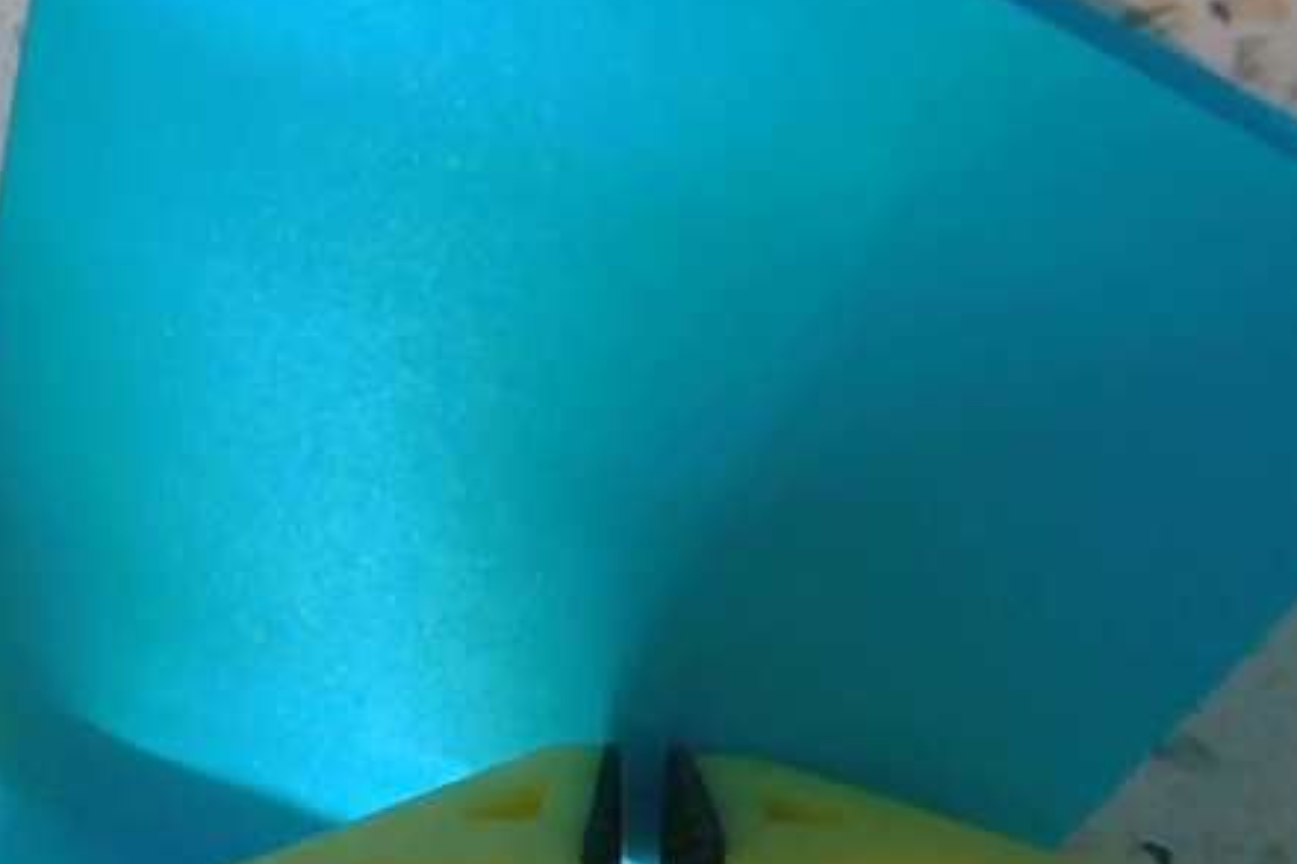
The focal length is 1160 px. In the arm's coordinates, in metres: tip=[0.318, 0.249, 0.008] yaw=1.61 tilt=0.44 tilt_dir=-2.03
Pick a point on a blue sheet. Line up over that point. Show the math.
Blue sheet: pixel (588, 287)
Going straight down, the gripper lands at: (652, 800)
Error right in the picture ≈ -0.002 m
Error up in the picture ≈ 0.042 m
Picture right, in the arm's axes = (cos(yaw), sin(yaw)) = (cos(1.61), sin(1.61)) = (-0.039, 0.999)
Picture up, in the arm's axes = (-sin(yaw), cos(yaw)) = (-0.999, -0.039)
Move = error right · picture right + error up · picture up = -0.002 · (-0.039, 0.999) + 0.042 · (-0.999, -0.039) = (-0.042, -0.004) m
New position = tip + move = (0.318, 0.249) + (-0.042, -0.004) = (0.276, 0.245) m
Distance to move = √((-0.042)² + (-0.004)²) = 0.042 m
Lined up before the move (within 0.02 m)? 0.042 ≥ 0.02, so no
